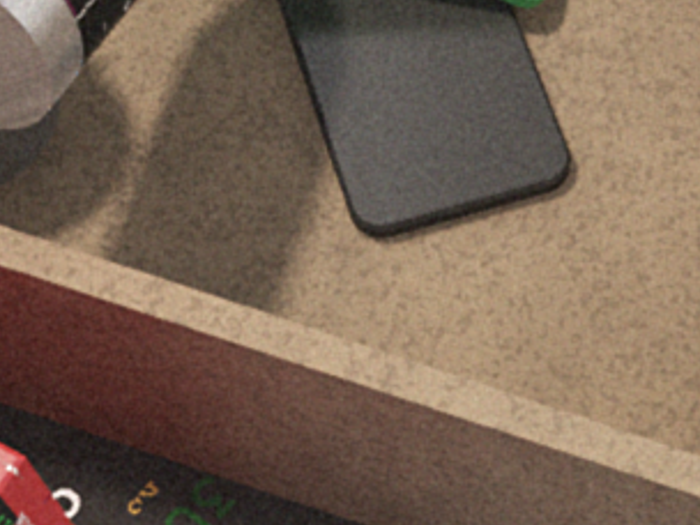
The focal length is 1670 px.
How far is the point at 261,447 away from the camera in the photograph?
46.2cm

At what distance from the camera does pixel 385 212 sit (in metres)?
0.527

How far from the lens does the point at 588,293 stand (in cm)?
52.0

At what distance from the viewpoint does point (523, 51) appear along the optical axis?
549 mm

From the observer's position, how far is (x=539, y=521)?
0.431 metres

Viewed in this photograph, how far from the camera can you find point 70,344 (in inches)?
17.32
